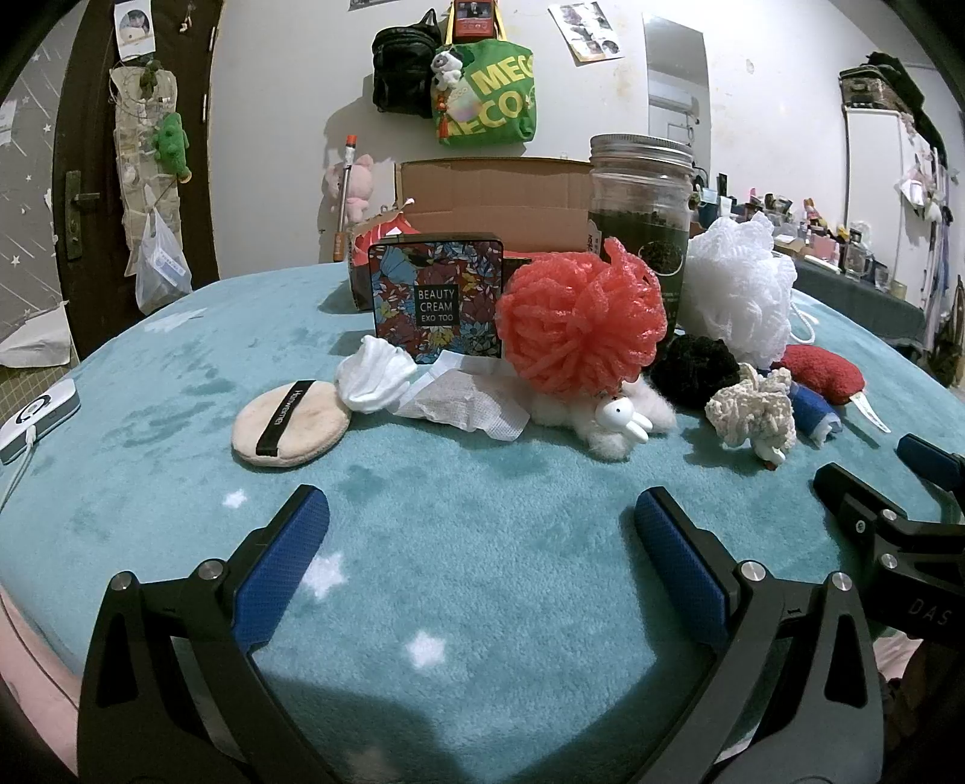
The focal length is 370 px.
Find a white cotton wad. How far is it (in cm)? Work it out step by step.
Location: (373, 377)
Endpoints: (346, 406), (399, 347)
Size in the image = sqrt((399 - 346)^2 + (406 - 347)^2) = 79 px
Physical size: about 3.1 cm
Depth = focal length * physical size / size in the image = 370 * 3.1 / 79 = 14.5 cm
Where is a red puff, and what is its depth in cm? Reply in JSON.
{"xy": [581, 322], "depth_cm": 11.4}
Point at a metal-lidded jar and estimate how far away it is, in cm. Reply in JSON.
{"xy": [641, 178], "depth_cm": 14.2}
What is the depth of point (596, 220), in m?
0.168
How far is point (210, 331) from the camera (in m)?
0.258
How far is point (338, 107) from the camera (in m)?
0.975
